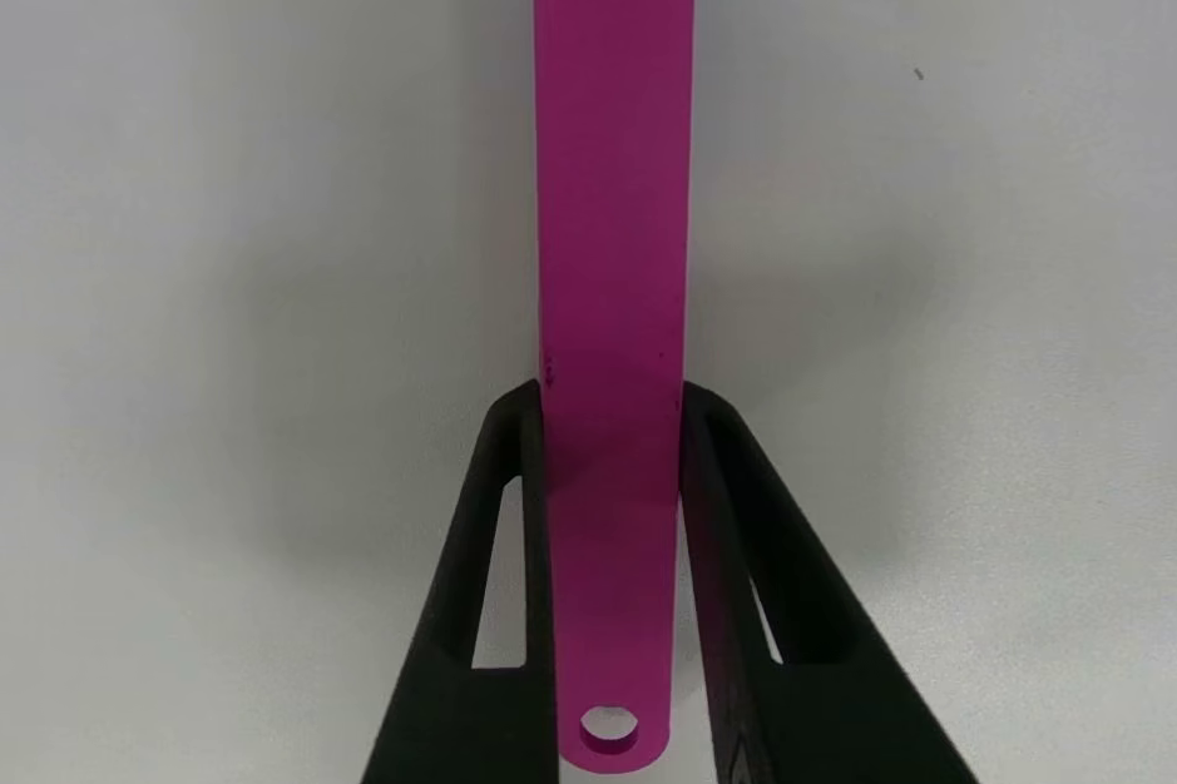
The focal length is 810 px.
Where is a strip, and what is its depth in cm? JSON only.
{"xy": [614, 226], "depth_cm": 10.1}
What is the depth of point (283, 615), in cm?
14.3
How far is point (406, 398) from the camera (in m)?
0.13
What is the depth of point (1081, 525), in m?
0.13
